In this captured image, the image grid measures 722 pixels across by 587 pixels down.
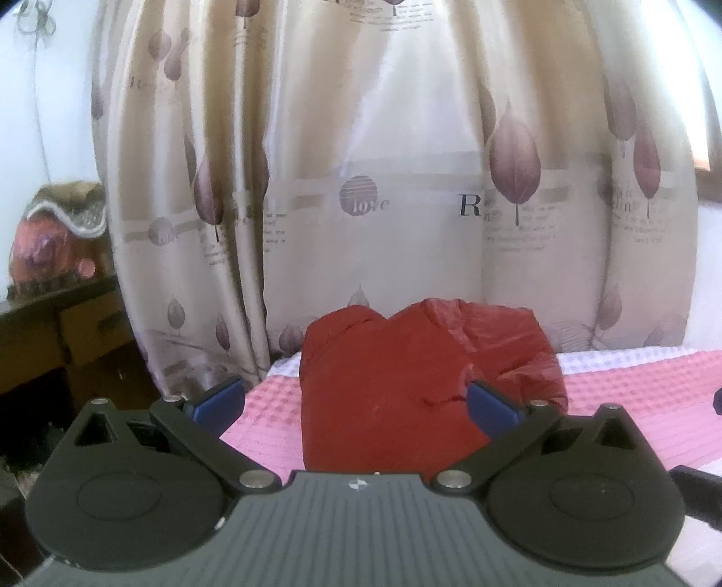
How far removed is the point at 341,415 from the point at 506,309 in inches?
9.47

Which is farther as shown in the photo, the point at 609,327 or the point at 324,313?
the point at 324,313

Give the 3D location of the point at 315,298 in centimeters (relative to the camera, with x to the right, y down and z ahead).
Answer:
(-8.8, -1.1, 70.4)

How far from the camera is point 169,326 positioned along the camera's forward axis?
33.24 inches

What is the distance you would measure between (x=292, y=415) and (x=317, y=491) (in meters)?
0.473

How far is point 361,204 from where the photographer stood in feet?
2.063

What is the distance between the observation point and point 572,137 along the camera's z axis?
1.430 ft

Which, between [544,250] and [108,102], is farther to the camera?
[108,102]

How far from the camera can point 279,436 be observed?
44.7 centimetres

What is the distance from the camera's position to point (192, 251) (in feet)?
2.610

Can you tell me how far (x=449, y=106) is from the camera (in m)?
0.501

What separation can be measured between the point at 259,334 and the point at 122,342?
41.8cm

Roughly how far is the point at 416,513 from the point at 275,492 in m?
0.027

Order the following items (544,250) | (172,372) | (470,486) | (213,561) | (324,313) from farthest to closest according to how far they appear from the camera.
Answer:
(172,372) > (324,313) > (544,250) > (470,486) > (213,561)

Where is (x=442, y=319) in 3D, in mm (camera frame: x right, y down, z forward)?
(98, 19, 378)

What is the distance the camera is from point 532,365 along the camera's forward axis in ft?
1.004

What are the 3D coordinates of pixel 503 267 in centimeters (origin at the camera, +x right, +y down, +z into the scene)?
(25.1, -6.1, 53.9)

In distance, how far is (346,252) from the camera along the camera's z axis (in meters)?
0.665

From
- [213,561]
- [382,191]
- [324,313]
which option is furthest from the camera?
[324,313]

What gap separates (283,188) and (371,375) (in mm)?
422

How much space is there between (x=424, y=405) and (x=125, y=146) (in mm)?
946

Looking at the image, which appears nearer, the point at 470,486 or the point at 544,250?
the point at 470,486

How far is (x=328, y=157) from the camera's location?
594 millimetres
